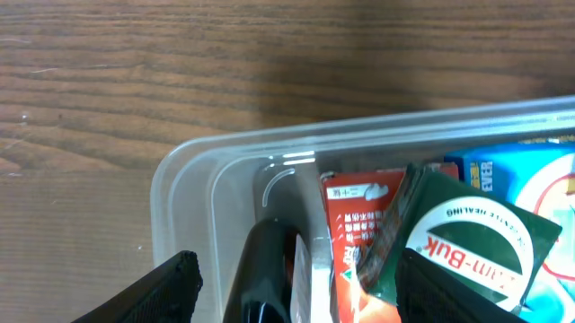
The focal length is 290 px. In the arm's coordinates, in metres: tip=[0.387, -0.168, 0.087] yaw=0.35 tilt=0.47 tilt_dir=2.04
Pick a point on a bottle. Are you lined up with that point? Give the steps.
Bottle: pixel (268, 300)
Spot straight below the gripper: (295, 226)
Offset right in the picture ~ -0.008 m
Offset up in the picture ~ -0.020 m
Picture right, in the arm's axes = (cos(yaw), sin(yaw)) = (cos(0.35), sin(0.35)) = (0.939, 0.343)
Picture up, in the arm's axes = (-sin(yaw), cos(yaw)) = (-0.343, 0.939)
Move = offset right * picture right + offset up * picture up = -0.008 * (0.939, 0.343) + (-0.020) * (-0.343, 0.939) = (-0.001, -0.022) m
Target = tip + move = (0.387, -0.168) + (-0.001, -0.022) = (0.386, -0.190) m
Distance to move = sqrt((-0.001)**2 + (-0.022)**2) = 0.022 m
Lined up (within 0.02 m)? 0.022 >= 0.02, so no
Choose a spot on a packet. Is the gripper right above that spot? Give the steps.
Packet: pixel (488, 240)
Spot straight below the gripper: (295, 226)
Offset right in the picture ~ 0.081 m
Offset up in the picture ~ 0.003 m
Picture right, in the arm's axes = (cos(yaw), sin(yaw)) = (cos(0.35), sin(0.35)) = (0.939, 0.343)
Picture up, in the arm's axes = (-sin(yaw), cos(yaw)) = (-0.343, 0.939)
Move = offset right * picture right + offset up * picture up = 0.081 * (0.939, 0.343) + 0.003 * (-0.343, 0.939) = (0.075, 0.031) m
Target = tip + move = (0.387, -0.168) + (0.075, 0.031) = (0.462, -0.137) m
Distance to move = sqrt(0.075**2 + 0.031**2) = 0.081 m
Lined up (within 0.02 m)? 0.081 >= 0.02, so no
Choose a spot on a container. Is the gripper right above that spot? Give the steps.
Container: pixel (234, 178)
Spot straight below the gripper: (295, 226)
Offset right in the picture ~ -0.041 m
Offset up in the picture ~ 0.024 m
Picture right, in the arm's axes = (cos(yaw), sin(yaw)) = (cos(0.35), sin(0.35)) = (0.939, 0.343)
Picture up, in the arm's axes = (-sin(yaw), cos(yaw)) = (-0.343, 0.939)
Move = offset right * picture right + offset up * picture up = -0.041 * (0.939, 0.343) + 0.024 * (-0.343, 0.939) = (-0.047, 0.008) m
Target = tip + move = (0.387, -0.168) + (-0.047, 0.008) = (0.340, -0.160) m
Distance to move = sqrt((-0.047)**2 + 0.008**2) = 0.048 m
Lined up (within 0.02 m)? 0.048 >= 0.02, so no
